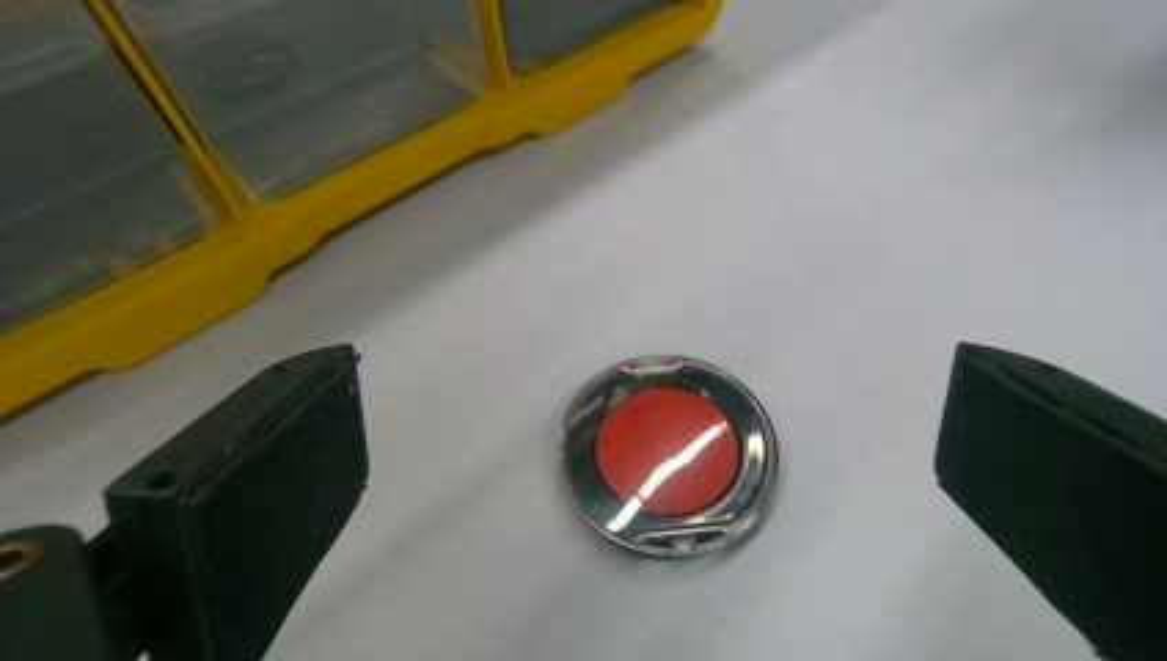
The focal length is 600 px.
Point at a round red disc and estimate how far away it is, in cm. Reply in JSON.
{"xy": [667, 436], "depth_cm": 17.2}
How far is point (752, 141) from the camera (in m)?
0.272
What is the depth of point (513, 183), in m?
0.261
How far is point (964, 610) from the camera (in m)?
0.147
